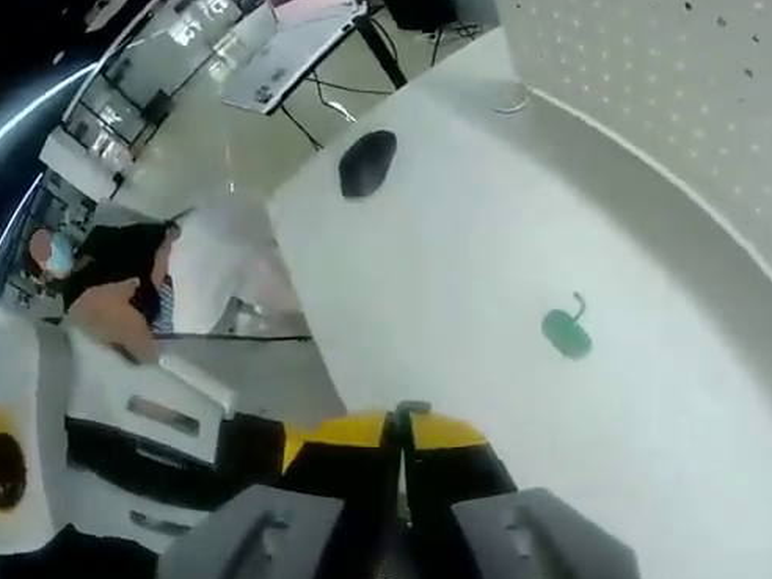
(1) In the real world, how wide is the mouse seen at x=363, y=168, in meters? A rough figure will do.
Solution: ~0.06 meters.
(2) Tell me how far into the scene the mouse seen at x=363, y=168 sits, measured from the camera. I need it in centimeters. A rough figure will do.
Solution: ~39 centimeters.
